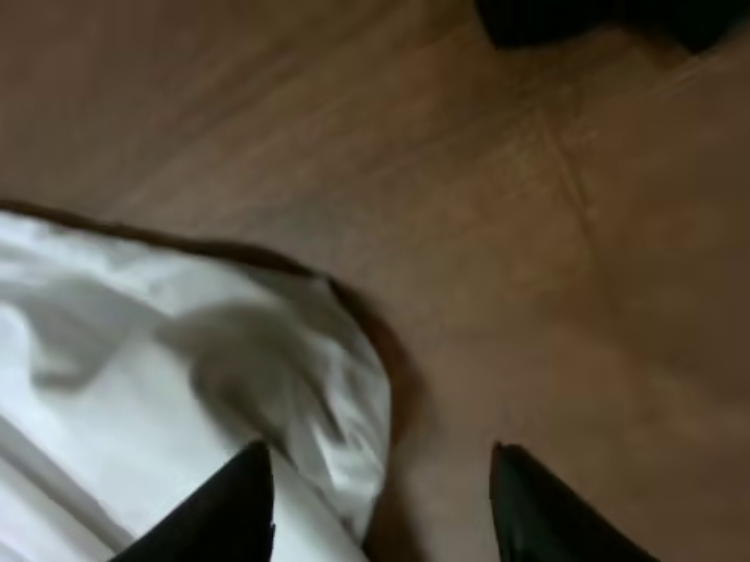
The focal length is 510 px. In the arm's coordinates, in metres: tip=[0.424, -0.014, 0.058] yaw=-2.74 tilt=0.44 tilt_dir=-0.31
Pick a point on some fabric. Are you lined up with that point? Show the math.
Fabric: at (32, 313)
Going straight down, the gripper lands at: (467, 362)
Error right in the picture ≈ -0.181 m
Error up in the picture ≈ 0.003 m
Picture right, in the arm's axes = (cos(yaw), sin(yaw)) = (cos(-2.74), sin(-2.74)) = (-0.920, -0.391)
Picture up, in the arm's axes = (-sin(yaw), cos(yaw)) = (0.391, -0.920)
Move = error right × picture right + error up × picture up = -0.181 × (-0.920, -0.391) + 0.003 × (0.391, -0.920) = (0.168, 0.068) m
New position = tip + move = (0.424, -0.014) + (0.168, 0.068) = (0.592, 0.054) m
Length of the move = √(0.168² + 0.068²) = 0.181 m
Lined up (within 0.02 m)? 0.181 ≥ 0.02, so no
